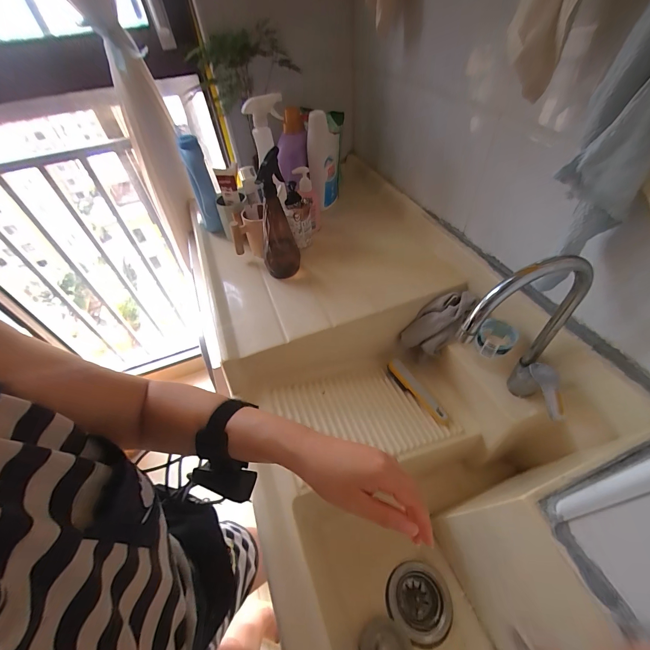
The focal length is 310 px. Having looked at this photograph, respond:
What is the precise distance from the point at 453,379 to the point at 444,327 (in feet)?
0.359

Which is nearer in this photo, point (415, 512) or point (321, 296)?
point (415, 512)

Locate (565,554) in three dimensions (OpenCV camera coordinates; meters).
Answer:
(0.262, 0.250, 0.338)

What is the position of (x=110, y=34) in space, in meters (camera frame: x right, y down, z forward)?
(-0.467, -0.633, 0.677)

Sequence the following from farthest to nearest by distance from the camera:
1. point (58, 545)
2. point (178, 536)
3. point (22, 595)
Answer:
point (178, 536) > point (58, 545) > point (22, 595)

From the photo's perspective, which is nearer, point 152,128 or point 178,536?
point 178,536

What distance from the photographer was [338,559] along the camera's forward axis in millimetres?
612

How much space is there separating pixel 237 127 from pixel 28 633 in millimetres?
1028

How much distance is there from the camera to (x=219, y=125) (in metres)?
0.955

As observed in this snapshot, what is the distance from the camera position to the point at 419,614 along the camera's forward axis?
57.7 centimetres

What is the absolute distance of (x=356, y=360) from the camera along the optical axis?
67.3 cm

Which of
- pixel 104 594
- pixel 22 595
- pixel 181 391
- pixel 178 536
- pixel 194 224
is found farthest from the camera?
pixel 194 224

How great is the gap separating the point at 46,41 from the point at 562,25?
116.5cm

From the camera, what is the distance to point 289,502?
470 mm

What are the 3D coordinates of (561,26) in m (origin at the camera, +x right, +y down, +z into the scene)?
(0.275, -0.347, 0.360)

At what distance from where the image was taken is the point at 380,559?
59.4cm

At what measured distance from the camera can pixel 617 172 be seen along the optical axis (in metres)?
0.331

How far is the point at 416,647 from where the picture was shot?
51.3 cm

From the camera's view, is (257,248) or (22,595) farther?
(257,248)

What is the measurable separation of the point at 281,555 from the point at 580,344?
0.564m

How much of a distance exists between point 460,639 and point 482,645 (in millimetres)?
34

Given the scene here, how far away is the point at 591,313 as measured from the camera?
49.6 centimetres

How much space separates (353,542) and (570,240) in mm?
646
